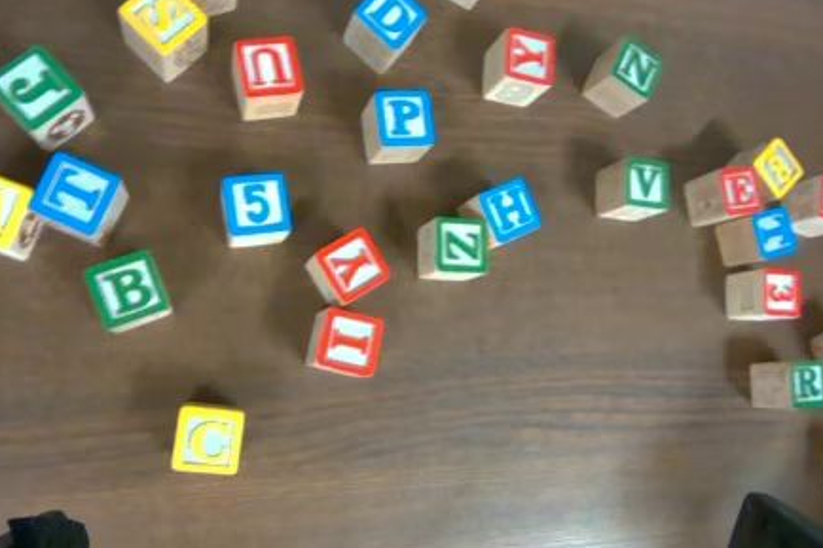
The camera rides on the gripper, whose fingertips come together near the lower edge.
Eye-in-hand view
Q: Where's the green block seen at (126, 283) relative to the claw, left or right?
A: Left, as far as I can tell.
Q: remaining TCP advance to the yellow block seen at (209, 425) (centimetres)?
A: I'd say 17.0 centimetres.
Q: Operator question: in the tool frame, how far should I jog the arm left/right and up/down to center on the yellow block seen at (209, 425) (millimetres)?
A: Move the gripper 85 millimetres left and 98 millimetres down.
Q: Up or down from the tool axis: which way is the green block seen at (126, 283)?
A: In the end effector's frame, the vertical direction toward the green block seen at (126, 283) is down.
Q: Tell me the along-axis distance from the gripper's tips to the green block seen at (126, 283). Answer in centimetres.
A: Close to 19.3 centimetres.
